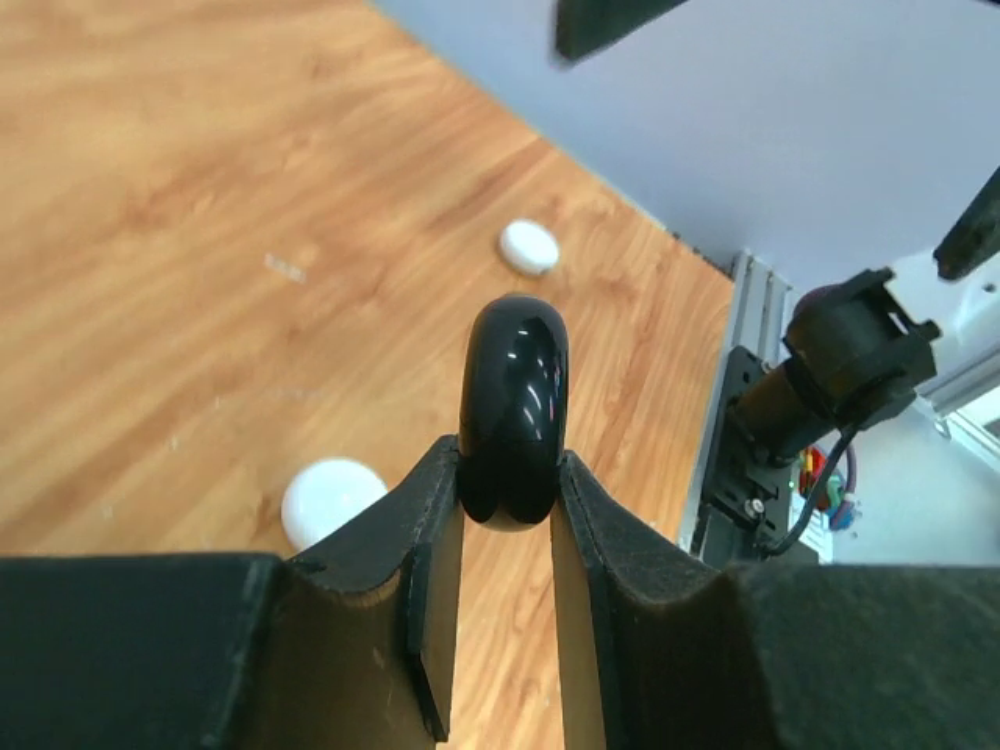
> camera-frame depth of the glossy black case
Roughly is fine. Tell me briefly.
Somewhere near 109 mm.
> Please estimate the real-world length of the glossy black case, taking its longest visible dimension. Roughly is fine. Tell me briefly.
It comes to about 46 mm.
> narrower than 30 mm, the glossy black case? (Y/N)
Y
